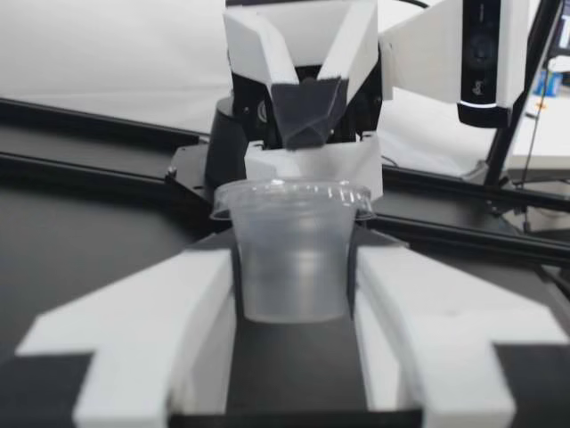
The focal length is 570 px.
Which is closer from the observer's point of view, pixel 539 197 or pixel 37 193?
pixel 37 193

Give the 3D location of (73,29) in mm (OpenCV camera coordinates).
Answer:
(-317, -251, 786)

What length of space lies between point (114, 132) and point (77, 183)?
0.17 meters

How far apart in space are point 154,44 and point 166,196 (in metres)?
0.35

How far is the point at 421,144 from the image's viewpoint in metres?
0.85

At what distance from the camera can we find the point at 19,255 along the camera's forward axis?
0.43 m

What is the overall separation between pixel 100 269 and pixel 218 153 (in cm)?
17.5

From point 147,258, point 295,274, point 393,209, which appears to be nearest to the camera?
point 295,274

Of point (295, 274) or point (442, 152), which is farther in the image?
point (442, 152)

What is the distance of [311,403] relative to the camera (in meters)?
0.34

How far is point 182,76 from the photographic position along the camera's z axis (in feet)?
2.80

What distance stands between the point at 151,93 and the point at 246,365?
58.8 cm

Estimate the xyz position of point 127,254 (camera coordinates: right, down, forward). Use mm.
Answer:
(-141, 35, 460)

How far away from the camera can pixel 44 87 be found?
2.637ft

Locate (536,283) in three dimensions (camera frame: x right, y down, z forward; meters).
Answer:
(0.226, 0.071, 0.548)

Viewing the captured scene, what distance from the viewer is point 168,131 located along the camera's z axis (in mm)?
712

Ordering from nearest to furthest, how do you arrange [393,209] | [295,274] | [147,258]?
1. [295,274]
2. [147,258]
3. [393,209]

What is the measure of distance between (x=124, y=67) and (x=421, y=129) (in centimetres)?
44.8

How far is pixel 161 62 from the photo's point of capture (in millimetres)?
838

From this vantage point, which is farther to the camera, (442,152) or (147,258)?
(442,152)

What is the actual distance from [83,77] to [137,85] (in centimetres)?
7.5

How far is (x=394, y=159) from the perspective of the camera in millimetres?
807

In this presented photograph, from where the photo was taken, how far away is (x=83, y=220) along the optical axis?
49.6cm
